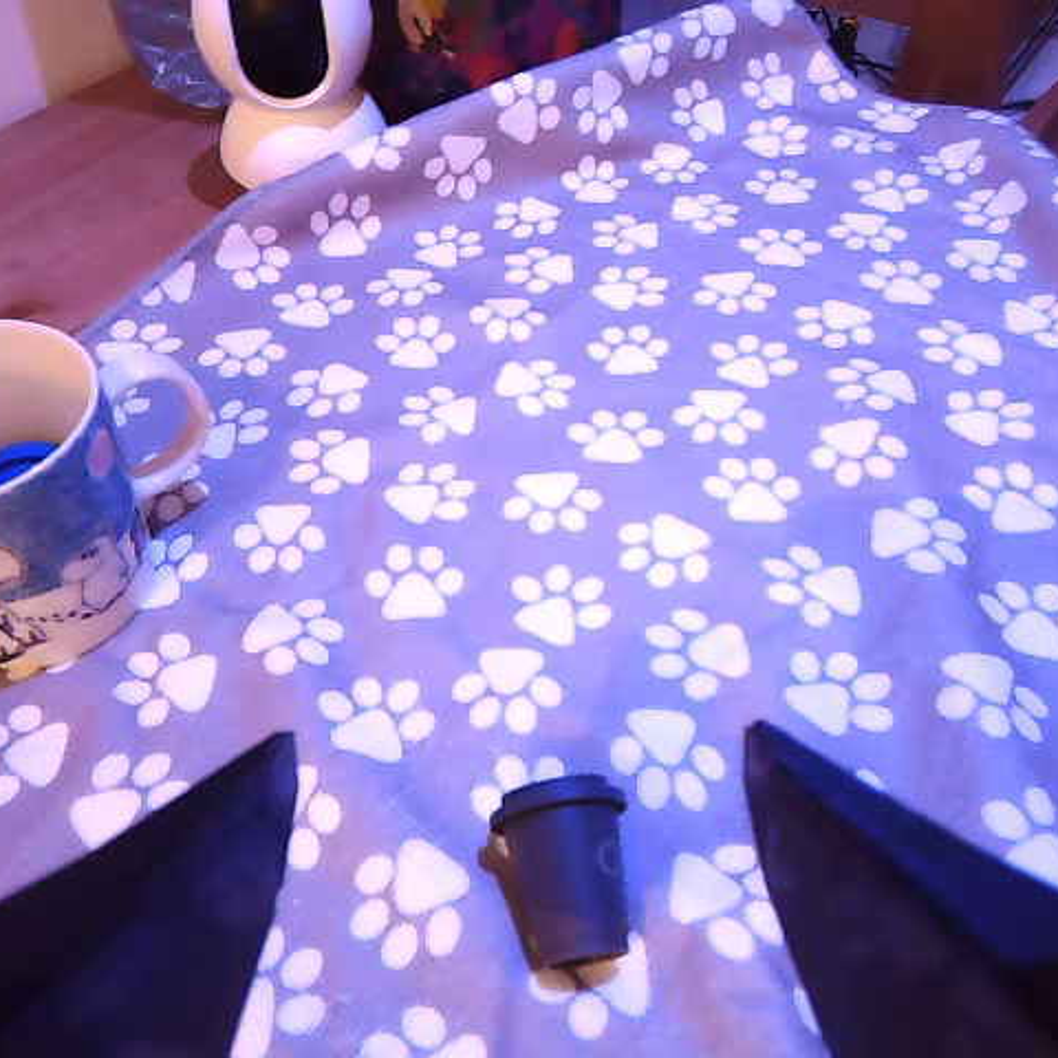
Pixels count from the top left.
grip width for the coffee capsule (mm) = 27
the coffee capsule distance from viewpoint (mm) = 243
